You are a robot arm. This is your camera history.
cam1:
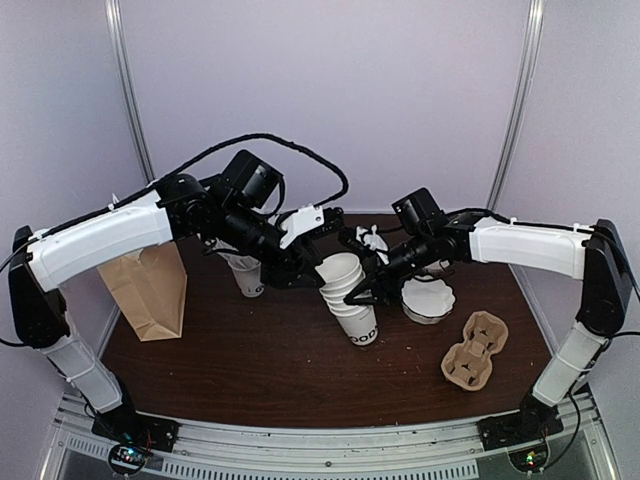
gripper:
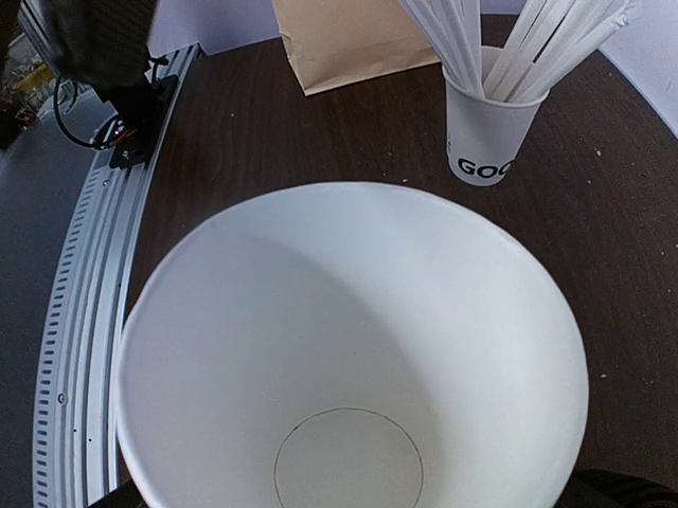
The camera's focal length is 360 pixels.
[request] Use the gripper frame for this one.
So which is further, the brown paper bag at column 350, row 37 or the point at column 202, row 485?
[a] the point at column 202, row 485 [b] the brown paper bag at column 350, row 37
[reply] b
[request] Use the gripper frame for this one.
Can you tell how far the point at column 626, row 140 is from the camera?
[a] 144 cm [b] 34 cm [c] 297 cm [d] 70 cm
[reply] b
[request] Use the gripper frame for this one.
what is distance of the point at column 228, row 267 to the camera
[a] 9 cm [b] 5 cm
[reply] a
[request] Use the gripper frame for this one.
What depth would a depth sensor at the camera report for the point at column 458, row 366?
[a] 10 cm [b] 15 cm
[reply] a
